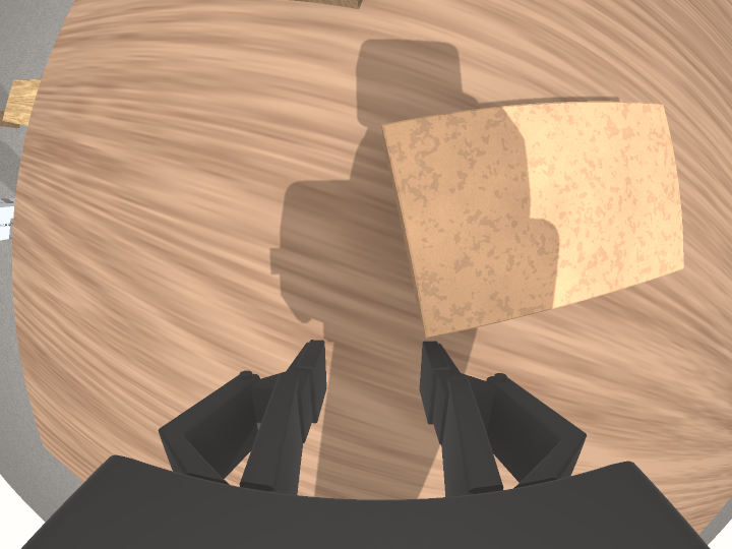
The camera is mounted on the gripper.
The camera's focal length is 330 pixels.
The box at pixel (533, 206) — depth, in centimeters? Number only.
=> 11.5
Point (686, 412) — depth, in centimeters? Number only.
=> 17.6
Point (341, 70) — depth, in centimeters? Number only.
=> 15.0
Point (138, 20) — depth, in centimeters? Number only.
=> 14.5
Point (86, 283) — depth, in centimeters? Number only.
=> 18.7
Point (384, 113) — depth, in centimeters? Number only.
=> 15.4
